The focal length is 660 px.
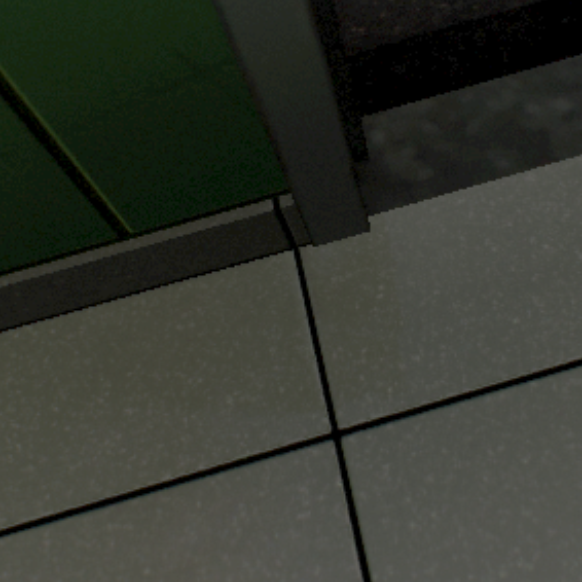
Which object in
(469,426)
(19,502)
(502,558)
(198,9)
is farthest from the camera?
(19,502)

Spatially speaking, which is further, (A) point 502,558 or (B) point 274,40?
(A) point 502,558

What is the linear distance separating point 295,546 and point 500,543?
0.23m

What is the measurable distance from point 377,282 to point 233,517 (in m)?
0.34

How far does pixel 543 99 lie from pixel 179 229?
595 mm

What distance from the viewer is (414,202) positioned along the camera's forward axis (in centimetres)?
95

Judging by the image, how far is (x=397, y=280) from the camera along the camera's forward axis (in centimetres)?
89

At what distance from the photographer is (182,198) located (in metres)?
0.86

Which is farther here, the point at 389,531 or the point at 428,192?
the point at 428,192

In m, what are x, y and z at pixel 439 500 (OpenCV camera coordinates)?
(0.17, 0.23, 0.75)

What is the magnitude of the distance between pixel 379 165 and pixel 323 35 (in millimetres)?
253

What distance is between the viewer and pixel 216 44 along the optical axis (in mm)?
666

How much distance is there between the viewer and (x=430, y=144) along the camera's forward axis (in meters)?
0.99

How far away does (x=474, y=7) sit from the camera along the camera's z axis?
1.12 m

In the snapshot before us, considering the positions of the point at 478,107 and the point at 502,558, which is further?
the point at 478,107

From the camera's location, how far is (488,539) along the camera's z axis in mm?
718

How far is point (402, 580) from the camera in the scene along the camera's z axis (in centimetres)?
72

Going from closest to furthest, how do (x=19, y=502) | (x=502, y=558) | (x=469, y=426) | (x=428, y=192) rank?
(x=502, y=558) < (x=469, y=426) < (x=19, y=502) < (x=428, y=192)

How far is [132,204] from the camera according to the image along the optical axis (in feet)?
2.81

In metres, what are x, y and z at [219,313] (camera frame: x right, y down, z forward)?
(-0.09, 0.03, 0.94)

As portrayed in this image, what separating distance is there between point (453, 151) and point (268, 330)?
1.28 feet

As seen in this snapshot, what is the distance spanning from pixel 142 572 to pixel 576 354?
1.85 feet

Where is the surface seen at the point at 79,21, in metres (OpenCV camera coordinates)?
(-0.20, -0.26, 0.62)
